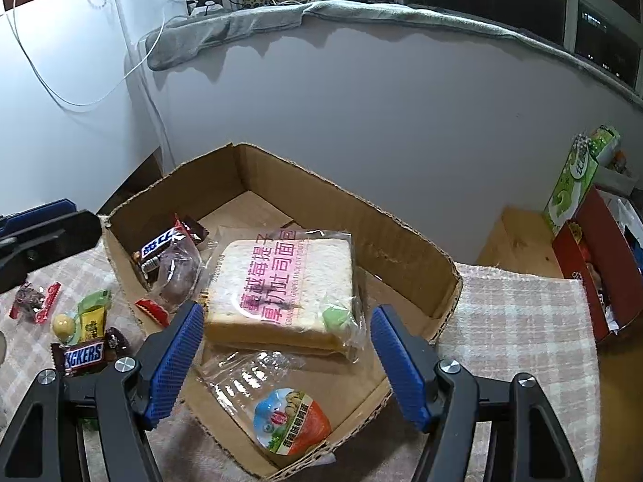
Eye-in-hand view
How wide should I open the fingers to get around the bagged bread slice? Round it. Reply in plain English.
10 centimetres or so.
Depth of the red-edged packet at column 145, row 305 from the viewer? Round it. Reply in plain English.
About 18 centimetres.
